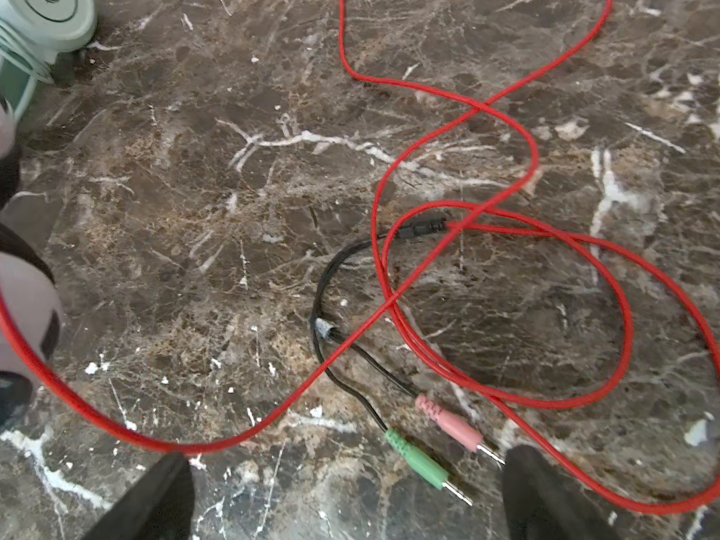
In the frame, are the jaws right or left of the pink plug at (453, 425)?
left
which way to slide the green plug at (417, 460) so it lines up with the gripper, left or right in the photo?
left
